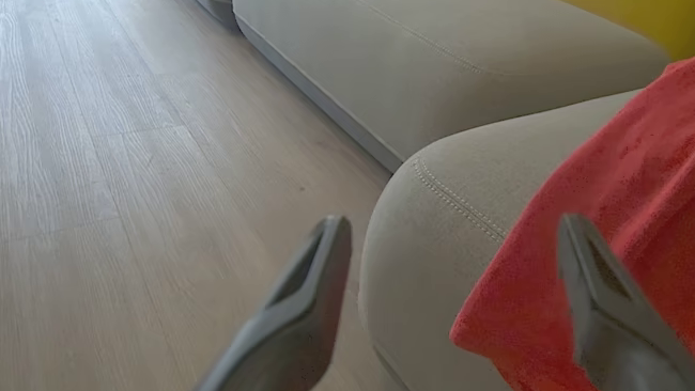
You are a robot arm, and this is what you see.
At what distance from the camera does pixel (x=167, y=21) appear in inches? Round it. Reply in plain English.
Relative to the camera, pixel (x=167, y=21) sits at a depth of 76 in.
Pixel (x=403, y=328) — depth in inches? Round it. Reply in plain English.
The image puts pixel (x=403, y=328) at a depth of 22 in.
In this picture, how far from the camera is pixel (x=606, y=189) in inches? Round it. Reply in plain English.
The estimated depth of pixel (x=606, y=189) from the camera is 8 in.
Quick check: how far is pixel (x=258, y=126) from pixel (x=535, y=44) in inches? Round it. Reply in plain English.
Measured point to point, pixel (x=258, y=126) and pixel (x=535, y=44) are 28 in apart.
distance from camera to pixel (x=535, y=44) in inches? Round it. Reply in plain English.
Measured from the camera, pixel (x=535, y=44) is 33 in away.
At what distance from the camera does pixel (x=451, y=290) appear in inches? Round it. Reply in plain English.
The estimated depth of pixel (x=451, y=290) from the camera is 19 in.
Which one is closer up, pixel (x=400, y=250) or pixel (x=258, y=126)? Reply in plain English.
The nearer to the camera, of pixel (x=400, y=250) and pixel (x=258, y=126), is pixel (x=400, y=250).
